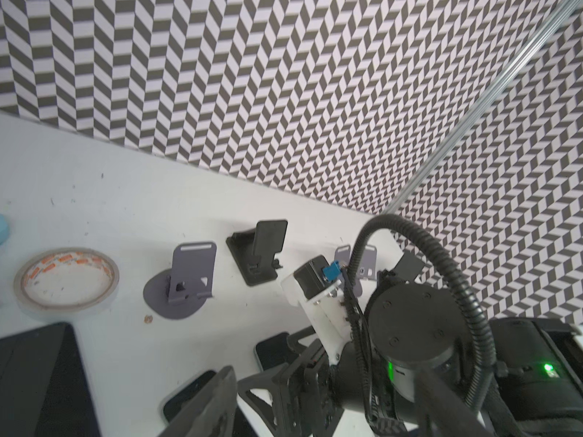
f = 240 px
At what distance from the camera does the spot at 161,151 appear?
A. 39.6 cm
B. 24.4 cm
C. 103.9 cm
D. 64.1 cm
D
ok so the spot at 431,384 and the spot at 314,418, which one is further away from the camera in this shot
A. the spot at 314,418
B. the spot at 431,384
A
Find out if the spot at 378,320 is farther than 8 cm from the camera
A. Yes
B. No
A
Find the distance between the spot at 311,98 and the camera.
A. 64.8 cm
B. 44.2 cm
A
Could you estimate how far the spot at 324,285 is from the camera?
A. 7.7 cm
B. 22.3 cm
C. 15.6 cm
D. 11.0 cm
B
